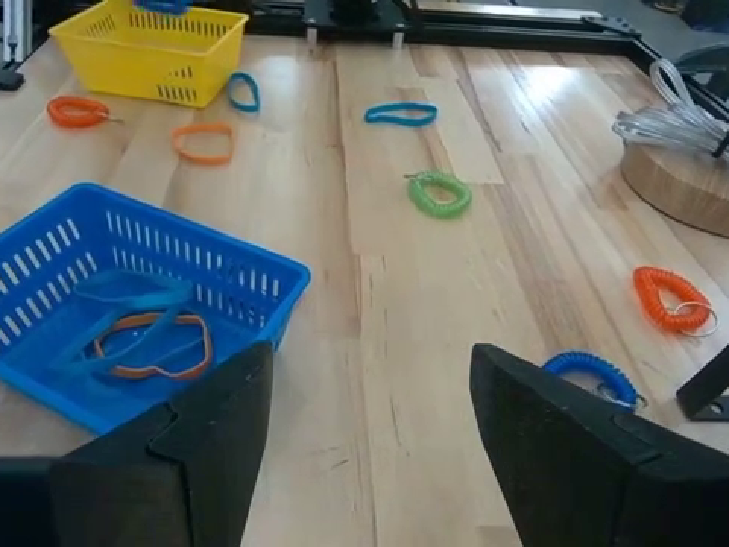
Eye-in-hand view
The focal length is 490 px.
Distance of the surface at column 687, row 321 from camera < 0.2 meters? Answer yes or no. No.
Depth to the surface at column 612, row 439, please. About 0.065 meters.
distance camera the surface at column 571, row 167 About 0.452 meters.
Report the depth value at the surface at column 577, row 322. About 0.317 meters.
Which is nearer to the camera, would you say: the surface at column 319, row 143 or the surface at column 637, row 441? The surface at column 637, row 441.
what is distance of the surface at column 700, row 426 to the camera About 0.272 meters.
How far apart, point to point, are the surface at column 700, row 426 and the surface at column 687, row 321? About 0.073 meters.
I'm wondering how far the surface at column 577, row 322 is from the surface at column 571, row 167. About 0.192 meters.
